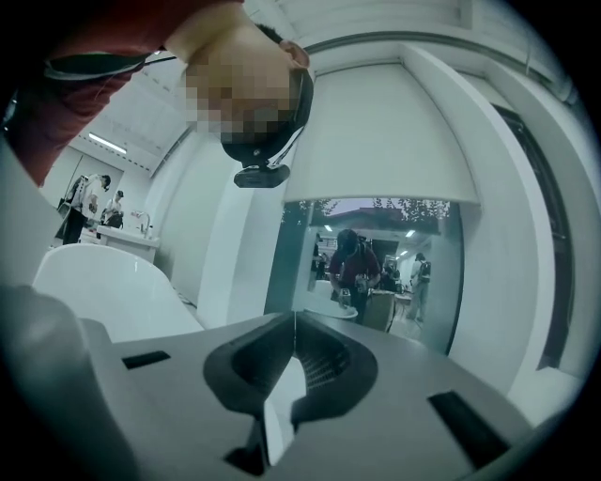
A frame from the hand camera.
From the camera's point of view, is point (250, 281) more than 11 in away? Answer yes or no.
Yes
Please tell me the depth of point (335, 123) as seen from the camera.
Approx. 59.1 cm
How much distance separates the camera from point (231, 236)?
Approx. 47.0 cm
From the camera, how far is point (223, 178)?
Approx. 91.9 cm
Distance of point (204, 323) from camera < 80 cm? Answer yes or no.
Yes
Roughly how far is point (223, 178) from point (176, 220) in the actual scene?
Approx. 79.3 cm
